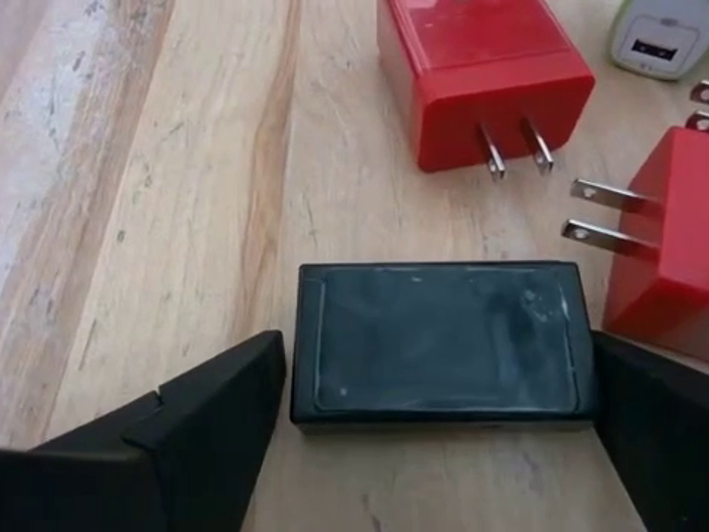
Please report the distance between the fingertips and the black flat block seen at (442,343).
14 millimeters
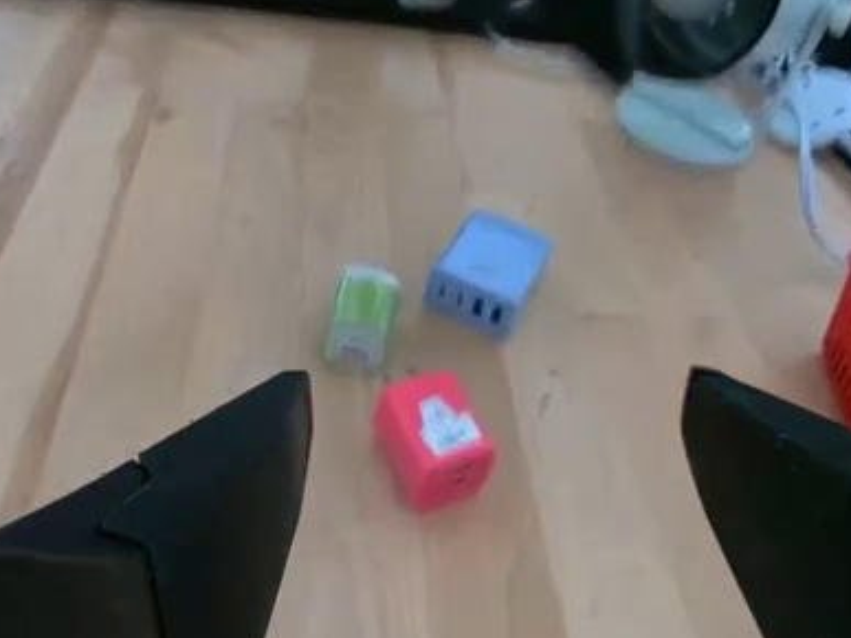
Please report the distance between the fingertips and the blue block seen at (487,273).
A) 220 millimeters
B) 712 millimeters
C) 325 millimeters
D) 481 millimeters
A
